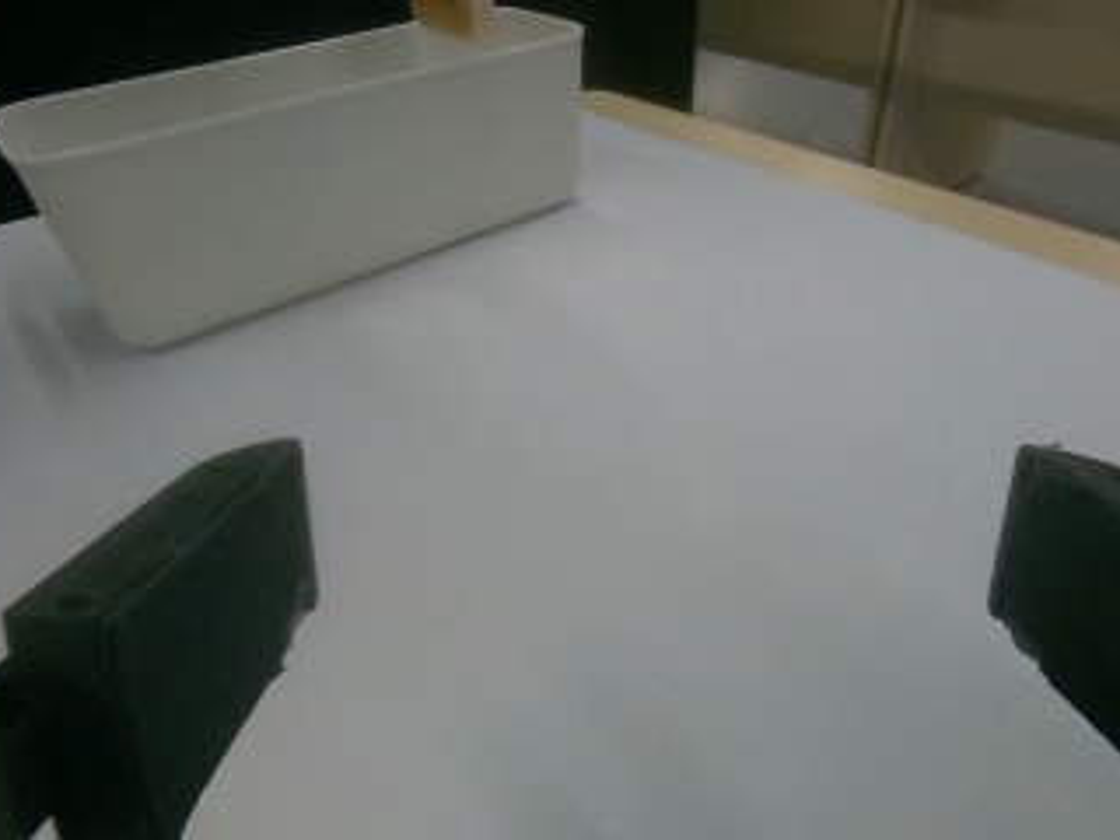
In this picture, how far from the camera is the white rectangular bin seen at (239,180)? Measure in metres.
approx. 0.332 m
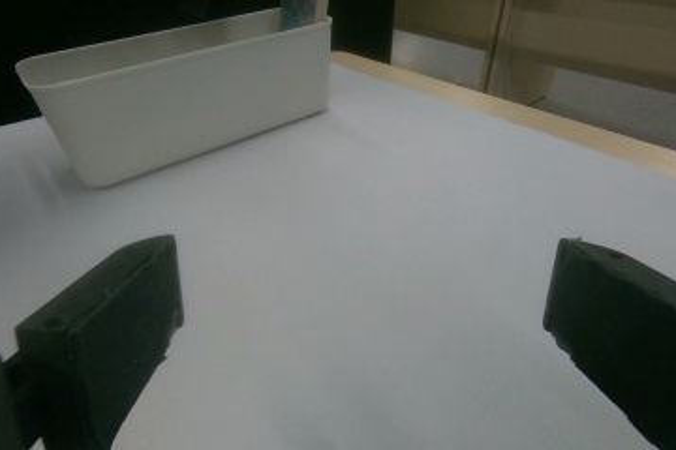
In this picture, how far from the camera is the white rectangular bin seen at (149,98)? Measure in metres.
approx. 0.335 m
